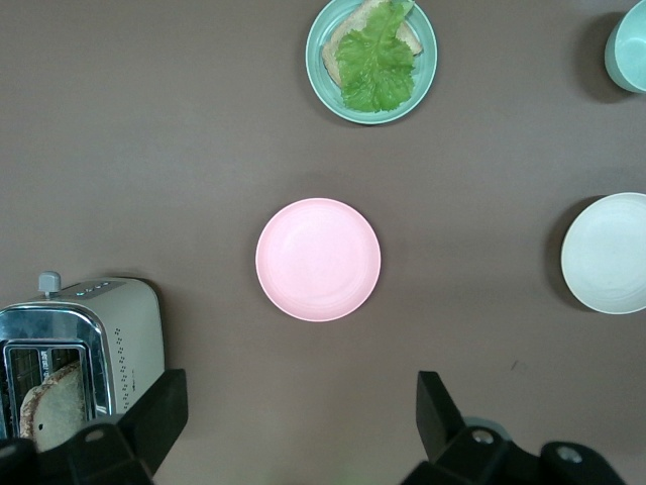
How far from the spot at pixel [199, 174] is the pink plate at [318, 260]? Answer in centimeters. Leave out the unit.
23.6

how far is the point at [606, 252] from the spot at pixel [627, 46] in real life
Answer in centimeters. Leave out the unit.
31.0

Work out how far the spot at pixel [627, 46] is from the camera's viewpoint. Answer in centimeters. Leave out the unit.
58.3

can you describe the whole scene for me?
a toaster with a slice of bread in it sits at the lower left, and an empty pink plate is near the middle. at the top there's a mint green plate with bread and a lettuce leaf, while a white plate and part of a mint green cup or bowl are on the right. two black gripper fingers poke in from the bottom.

Where along the depth axis is the point at [606, 252], counting from the camera? Answer in centimeters. Leave out the unit.
62.3

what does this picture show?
a robot gripper's view of a table with a toaster holding bread, a few plates, part of a cup or bowl, and a slice of bread topped with lettuce.

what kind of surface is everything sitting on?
a plain greyish-brown tabletop

